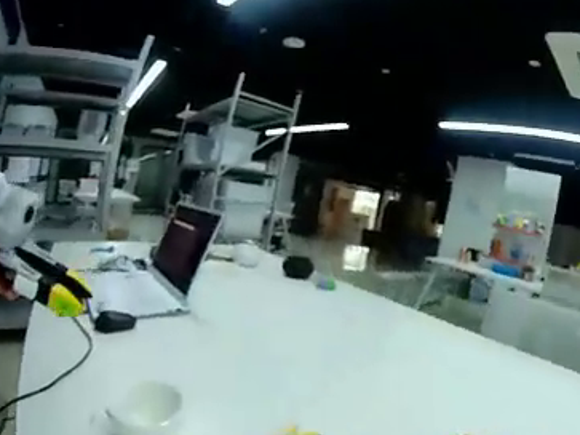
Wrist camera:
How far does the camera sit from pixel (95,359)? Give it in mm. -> Somewhere near 498 mm.
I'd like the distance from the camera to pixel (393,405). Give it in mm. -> It's roughly 484 mm from the lens.
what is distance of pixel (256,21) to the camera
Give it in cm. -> It's about 284.8 cm away.
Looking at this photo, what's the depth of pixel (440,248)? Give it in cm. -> Approximately 525.2 cm.
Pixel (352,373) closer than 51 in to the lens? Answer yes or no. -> Yes.
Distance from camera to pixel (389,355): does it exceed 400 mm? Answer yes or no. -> Yes.
